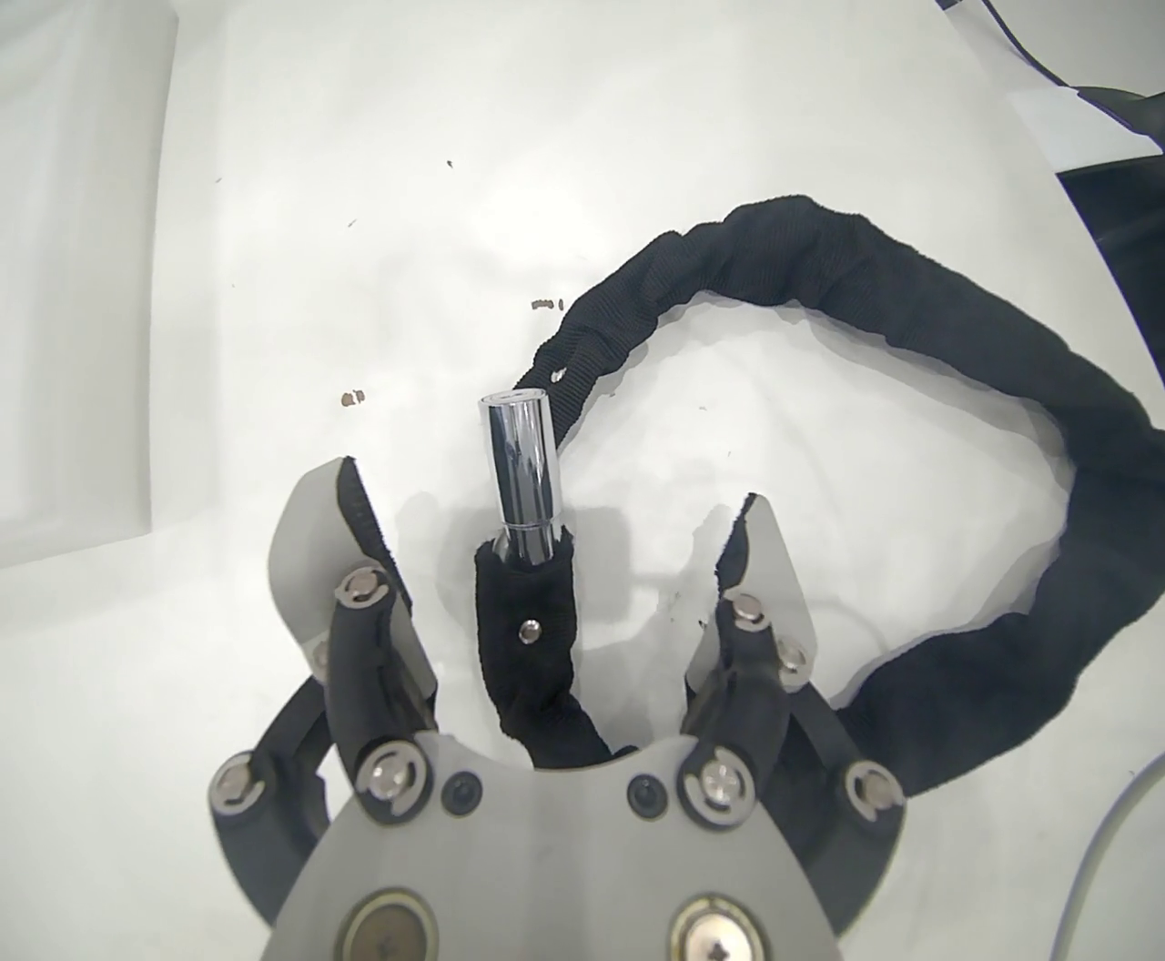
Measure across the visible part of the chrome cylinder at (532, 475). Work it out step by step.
Physical span: about 1.6 cm
Edge pixels: (496, 482), (557, 471)
Apparent span = sqrt((557 - 496)^2 + (482 - 471)^2) = 62 px
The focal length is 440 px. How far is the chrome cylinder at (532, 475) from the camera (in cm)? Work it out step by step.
Distance = focal length * physical span / apparent span = 440 * 1.6 / 62 = 11.4 cm
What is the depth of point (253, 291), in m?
0.176
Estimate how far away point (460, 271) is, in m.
0.167
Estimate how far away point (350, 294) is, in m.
0.170
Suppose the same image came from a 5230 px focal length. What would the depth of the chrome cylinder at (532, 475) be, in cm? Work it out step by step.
Distance = focal length * physical span / apparent span = 5230 * 1.6 / 62 = 135.0 cm
